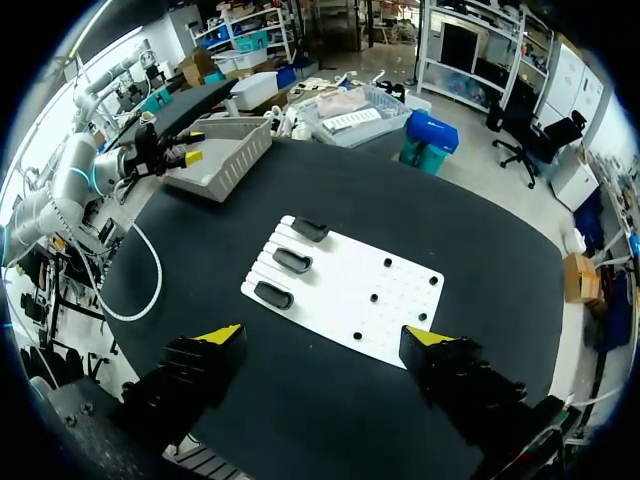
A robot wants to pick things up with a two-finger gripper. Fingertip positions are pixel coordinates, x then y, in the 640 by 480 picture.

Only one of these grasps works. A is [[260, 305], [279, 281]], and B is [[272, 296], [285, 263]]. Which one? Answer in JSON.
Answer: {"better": "A", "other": "finger_hits_object"}

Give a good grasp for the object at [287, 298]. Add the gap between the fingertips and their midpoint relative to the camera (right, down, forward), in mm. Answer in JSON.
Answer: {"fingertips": [[269, 311], [284, 284]], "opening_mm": 48, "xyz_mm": [-70, 71, 305]}

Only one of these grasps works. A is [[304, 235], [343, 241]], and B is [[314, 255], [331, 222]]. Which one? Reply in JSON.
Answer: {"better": "B", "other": "finger_hits_object"}

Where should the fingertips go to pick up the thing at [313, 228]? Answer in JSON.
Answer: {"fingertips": [[287, 233], [336, 231]]}

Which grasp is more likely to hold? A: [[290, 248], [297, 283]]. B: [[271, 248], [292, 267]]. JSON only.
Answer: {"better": "A", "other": "finger_hits_object"}

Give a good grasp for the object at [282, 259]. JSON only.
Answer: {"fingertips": [[287, 277], [302, 252]]}

